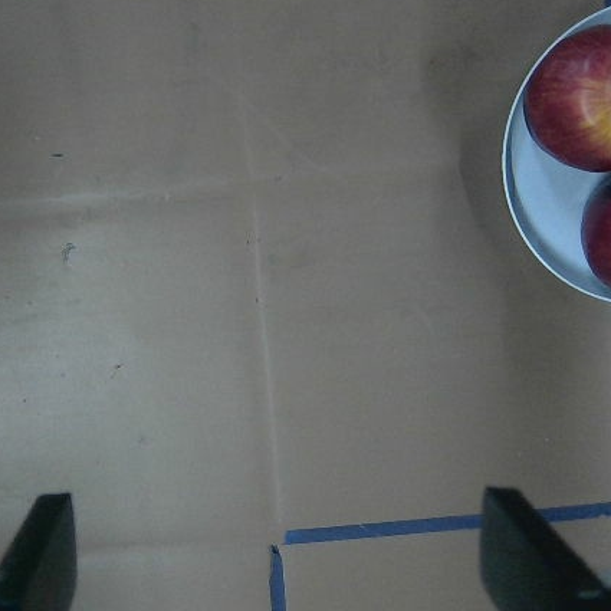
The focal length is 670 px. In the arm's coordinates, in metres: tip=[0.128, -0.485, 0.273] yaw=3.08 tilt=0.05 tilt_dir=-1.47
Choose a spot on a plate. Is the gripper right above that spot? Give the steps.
Plate: at (532, 196)
Spot straight below the gripper: (250, 333)
Gap right in the image ≈ 0.175 m
Gap up in the image ≈ 0.084 m
Image right, in the arm's axes = (cos(yaw), sin(yaw)) = (cos(3.08), sin(3.08)) = (-0.998, 0.062)
Image up, in the arm's axes = (-sin(yaw), cos(yaw)) = (-0.062, -0.998)
Move = gap right × image right + gap up × image up = 0.175 × (-0.998, 0.062) + 0.084 × (-0.062, -0.998) = (-0.180, -0.073) m
Target = tip + move = (0.128, -0.485) + (-0.180, -0.073) = (-0.052, -0.558) m
Length of the move = √((-0.180)² + (-0.073)²) = 0.194 m
Lined up (within 0.02 m)? 0.194 ≥ 0.02, so no
